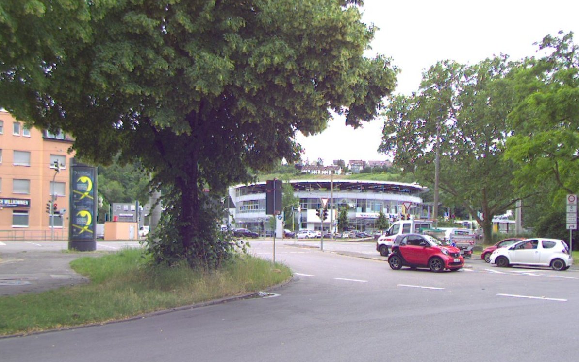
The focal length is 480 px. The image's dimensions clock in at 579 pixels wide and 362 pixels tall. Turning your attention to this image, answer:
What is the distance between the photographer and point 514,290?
39.5ft

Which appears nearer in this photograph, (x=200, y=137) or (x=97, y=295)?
(x=97, y=295)

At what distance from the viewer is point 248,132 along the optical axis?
1554 centimetres

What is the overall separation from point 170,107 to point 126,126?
12.3ft

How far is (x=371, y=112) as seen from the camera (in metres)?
11.8

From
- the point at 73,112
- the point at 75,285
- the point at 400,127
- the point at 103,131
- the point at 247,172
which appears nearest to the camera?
the point at 75,285

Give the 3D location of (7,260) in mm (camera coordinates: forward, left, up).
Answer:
(17623, 10998, -2940)

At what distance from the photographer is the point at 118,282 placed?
11550 mm

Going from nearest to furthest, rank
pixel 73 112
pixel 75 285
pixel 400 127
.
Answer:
pixel 75 285 → pixel 73 112 → pixel 400 127

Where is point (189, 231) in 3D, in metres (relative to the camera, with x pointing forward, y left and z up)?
(13.55, 2.92, -1.38)

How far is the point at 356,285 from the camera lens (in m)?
13.1

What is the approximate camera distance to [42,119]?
12699mm

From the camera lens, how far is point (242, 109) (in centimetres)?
1060

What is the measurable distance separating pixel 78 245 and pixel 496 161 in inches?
1392

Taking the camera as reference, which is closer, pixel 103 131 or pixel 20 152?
pixel 103 131

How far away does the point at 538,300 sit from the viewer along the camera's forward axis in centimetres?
1029

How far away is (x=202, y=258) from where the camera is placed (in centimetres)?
1314

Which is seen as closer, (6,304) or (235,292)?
(6,304)

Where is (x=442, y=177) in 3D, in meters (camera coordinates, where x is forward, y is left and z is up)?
(52.90, -16.26, 0.31)

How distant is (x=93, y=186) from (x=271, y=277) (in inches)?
596

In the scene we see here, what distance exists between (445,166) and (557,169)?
13443 mm

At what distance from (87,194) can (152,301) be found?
1743cm

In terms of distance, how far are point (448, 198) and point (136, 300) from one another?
43.6 metres
